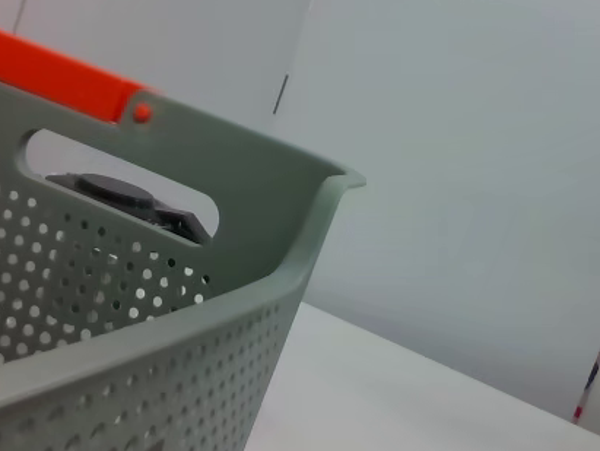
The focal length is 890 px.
which farther the surface at column 110, row 111 or the surface at column 44, row 361: surface at column 110, row 111
which farther the surface at column 64, row 184 or the surface at column 313, row 70: surface at column 313, row 70
which farther the surface at column 318, row 450 or the surface at column 427, row 317: surface at column 427, row 317
the surface at column 427, row 317 to the surface at column 44, row 361 straight line (cm): 74.3
the surface at column 27, row 333 depth (cm): 46.2
real distance the surface at column 318, row 450 to the surface at column 313, row 70 (cm): 45.7
